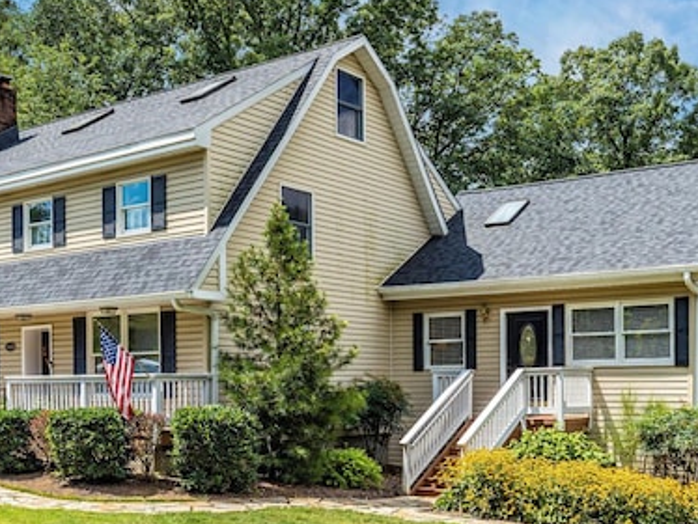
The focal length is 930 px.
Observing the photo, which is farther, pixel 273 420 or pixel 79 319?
pixel 79 319

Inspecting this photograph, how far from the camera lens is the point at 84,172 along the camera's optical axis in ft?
59.8

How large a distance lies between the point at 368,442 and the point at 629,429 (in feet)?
15.6

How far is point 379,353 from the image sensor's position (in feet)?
64.3

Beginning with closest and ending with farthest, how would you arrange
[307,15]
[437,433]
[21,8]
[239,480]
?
[239,480] → [437,433] → [307,15] → [21,8]

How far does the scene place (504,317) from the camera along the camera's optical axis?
60.5 feet

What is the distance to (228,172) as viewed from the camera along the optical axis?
17201 mm

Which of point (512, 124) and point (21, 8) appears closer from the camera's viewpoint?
point (512, 124)

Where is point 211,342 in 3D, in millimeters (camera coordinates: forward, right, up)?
(16071, -2381, -1392)

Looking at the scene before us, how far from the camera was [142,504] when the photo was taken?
12.2 m

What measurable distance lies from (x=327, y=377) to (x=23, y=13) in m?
43.8

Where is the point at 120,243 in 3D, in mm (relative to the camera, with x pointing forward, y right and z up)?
(17860, -4426, 361)

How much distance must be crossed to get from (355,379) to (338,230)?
120 inches

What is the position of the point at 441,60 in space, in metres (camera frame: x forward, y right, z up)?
(35.08, 3.45, 7.55)

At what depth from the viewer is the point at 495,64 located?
35351 mm

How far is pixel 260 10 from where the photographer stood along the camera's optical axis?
1366 inches

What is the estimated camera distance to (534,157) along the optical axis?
3532 cm

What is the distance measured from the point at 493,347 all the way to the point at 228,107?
694 centimetres

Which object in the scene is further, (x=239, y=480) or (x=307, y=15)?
(x=307, y=15)

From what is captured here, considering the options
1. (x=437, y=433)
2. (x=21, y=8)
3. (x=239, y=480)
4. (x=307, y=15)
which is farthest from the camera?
(x=21, y=8)

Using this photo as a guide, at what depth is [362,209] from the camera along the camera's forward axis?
64.9 feet

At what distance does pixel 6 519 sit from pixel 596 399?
35.6ft

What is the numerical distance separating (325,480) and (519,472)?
350 centimetres
